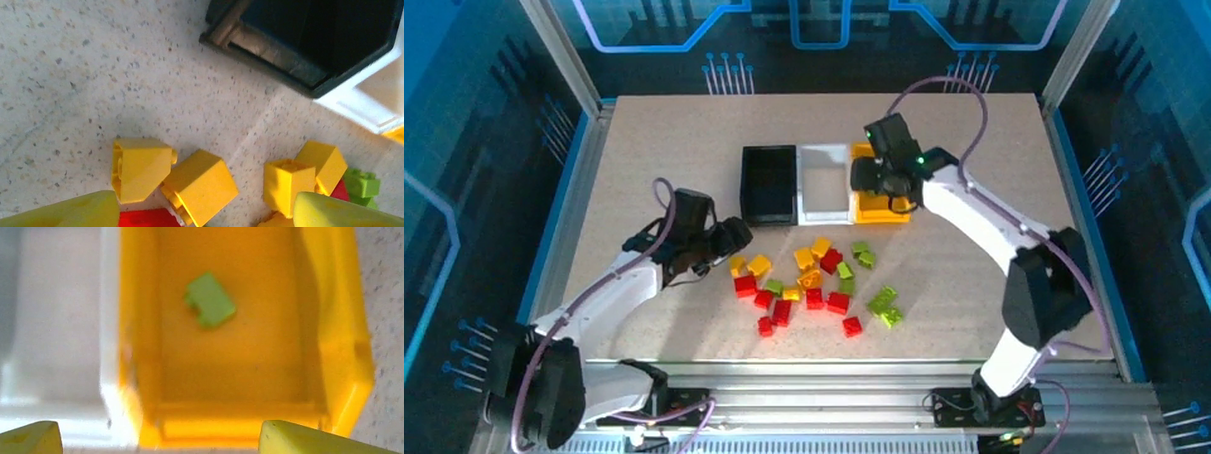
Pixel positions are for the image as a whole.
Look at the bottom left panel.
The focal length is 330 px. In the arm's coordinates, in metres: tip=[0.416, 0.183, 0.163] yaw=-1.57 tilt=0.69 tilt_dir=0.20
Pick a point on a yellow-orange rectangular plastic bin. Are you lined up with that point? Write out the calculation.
Yellow-orange rectangular plastic bin: pixel (346, 276)
Going straight down, the gripper lands at: (189, 410)
Offset right in the image ≈ 0.081 m
Offset up in the image ≈ 0.066 m
Image right, in the arm's axes = (cos(yaw), sin(yaw)) = (cos(-1.57), sin(-1.57)) = (0.001, -1.000)
Image up, in the arm's axes = (-sin(yaw), cos(yaw)) = (1.000, 0.001)
Move = offset right × image right + offset up × image up = 0.081 × (0.001, -1.000) + 0.066 × (1.000, 0.001) = (0.066, -0.081) m
New position = tip + move = (0.416, 0.183) + (0.066, -0.081) = (0.482, 0.102) m
Length of the move = √(0.066² + (-0.081)²) = 0.104 m
Lined up (within 0.02 m)? 0.104 ≥ 0.02, so no
